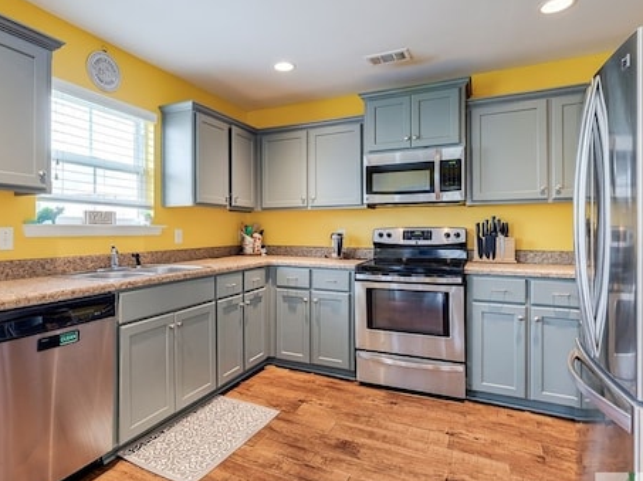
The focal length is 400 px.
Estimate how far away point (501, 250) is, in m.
3.19
